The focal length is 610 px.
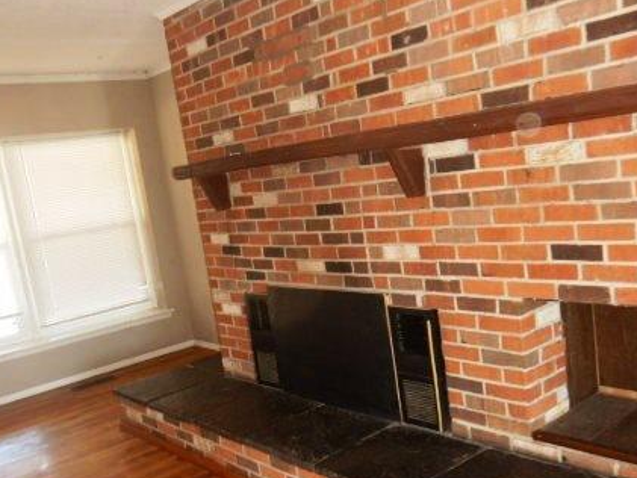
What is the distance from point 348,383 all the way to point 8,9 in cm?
247

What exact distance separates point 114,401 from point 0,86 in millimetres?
2537

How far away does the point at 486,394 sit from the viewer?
7.48 ft

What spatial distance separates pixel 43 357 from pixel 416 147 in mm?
3889

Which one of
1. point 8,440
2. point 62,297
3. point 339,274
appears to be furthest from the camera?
point 62,297

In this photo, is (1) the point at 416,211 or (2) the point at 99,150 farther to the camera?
(2) the point at 99,150

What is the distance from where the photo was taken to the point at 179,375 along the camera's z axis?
377cm

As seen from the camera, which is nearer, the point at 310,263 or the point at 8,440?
the point at 310,263

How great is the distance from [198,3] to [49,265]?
110 inches

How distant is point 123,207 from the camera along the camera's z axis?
17.4 feet

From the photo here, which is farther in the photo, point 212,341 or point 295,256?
point 212,341

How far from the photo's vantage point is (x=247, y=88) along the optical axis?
2.97m

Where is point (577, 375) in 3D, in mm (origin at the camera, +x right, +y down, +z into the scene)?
(991, 524, 2318)

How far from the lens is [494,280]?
216 centimetres

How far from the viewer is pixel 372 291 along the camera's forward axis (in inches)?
103

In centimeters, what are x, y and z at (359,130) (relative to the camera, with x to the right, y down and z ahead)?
(17, -44, 244)

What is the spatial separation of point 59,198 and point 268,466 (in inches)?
128

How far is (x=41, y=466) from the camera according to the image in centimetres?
350

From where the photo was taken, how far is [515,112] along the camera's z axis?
175 centimetres

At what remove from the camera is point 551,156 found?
190cm

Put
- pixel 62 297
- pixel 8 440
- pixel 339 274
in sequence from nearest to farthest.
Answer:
pixel 339 274
pixel 8 440
pixel 62 297

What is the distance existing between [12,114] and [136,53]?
3.72 ft

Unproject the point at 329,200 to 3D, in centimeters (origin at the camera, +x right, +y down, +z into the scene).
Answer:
(5, -17, 270)
